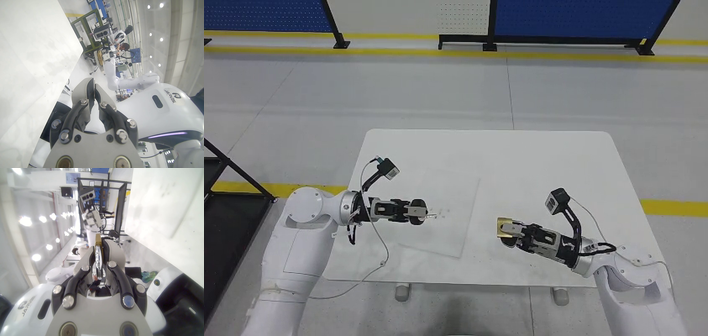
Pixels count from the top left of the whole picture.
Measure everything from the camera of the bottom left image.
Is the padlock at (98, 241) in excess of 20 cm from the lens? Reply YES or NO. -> NO
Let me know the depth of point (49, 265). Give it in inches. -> 161.9 in
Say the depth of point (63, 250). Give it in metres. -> 4.881 m
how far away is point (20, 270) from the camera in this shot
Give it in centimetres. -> 310.2 cm
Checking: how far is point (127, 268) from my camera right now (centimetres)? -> 113.4 cm
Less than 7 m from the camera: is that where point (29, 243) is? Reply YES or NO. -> YES
